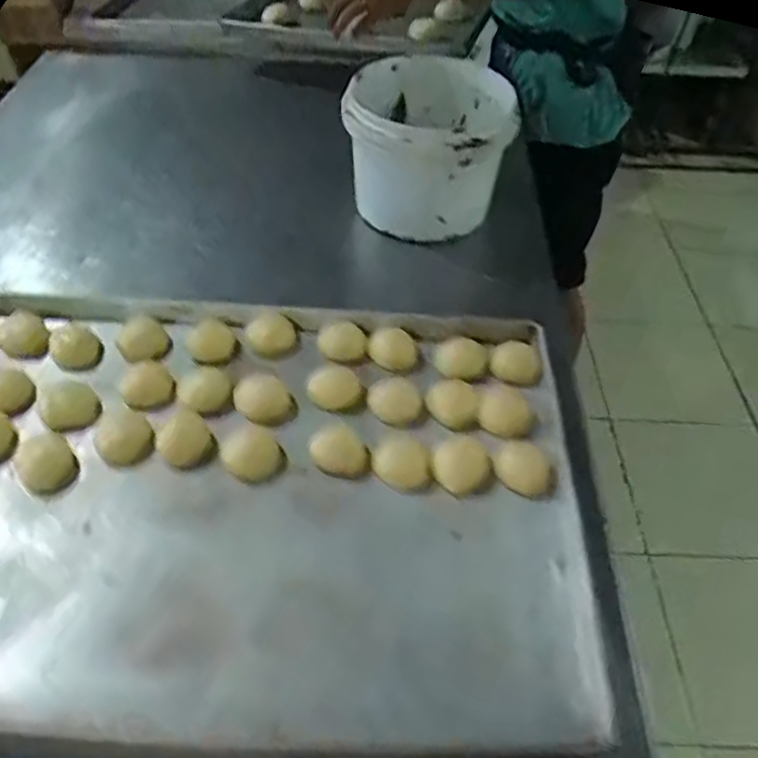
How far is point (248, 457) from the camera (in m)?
0.646
